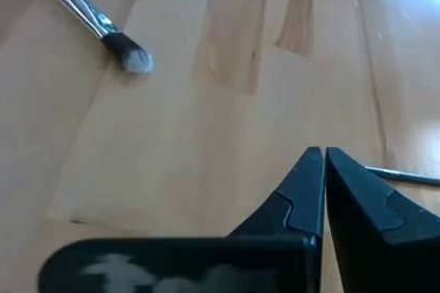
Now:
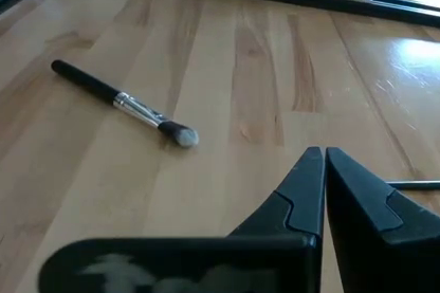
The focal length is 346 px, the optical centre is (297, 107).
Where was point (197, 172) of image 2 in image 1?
[143, 111]
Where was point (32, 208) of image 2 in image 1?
out of view
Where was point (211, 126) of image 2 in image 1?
[172, 47]
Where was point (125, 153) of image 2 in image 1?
[52, 65]
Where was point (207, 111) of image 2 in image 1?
[172, 25]
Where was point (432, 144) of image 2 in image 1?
[413, 124]
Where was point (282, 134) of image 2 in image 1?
[257, 78]
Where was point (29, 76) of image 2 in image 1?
out of view
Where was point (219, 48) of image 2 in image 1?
out of view
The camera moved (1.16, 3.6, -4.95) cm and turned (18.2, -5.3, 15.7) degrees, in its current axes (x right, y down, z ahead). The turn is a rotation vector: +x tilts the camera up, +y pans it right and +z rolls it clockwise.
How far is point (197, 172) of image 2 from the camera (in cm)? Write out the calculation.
Match in image 1: (143, 111)
Lens distortion: small
With the camera's turn undone = (143, 111) rotated by (-18.2, 5.3, -15.7) degrees = (192, 262)
Parallax in y = 262 − 172 = 90 px
Pixels from centre = 262 − 107 = 155 px
Depth = (focal length × move down − pixels from centre × move ahead) / parallax = (346 × 3.6 − 155 × (-4.95)) / 90 = (1245.6 − (-767.25)) / 90 = 2012.85 / 90 = 22.4 cm
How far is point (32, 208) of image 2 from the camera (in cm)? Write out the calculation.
Match in image 1: out of view, so can't triangulate
Depth ≈ 18.3 cm
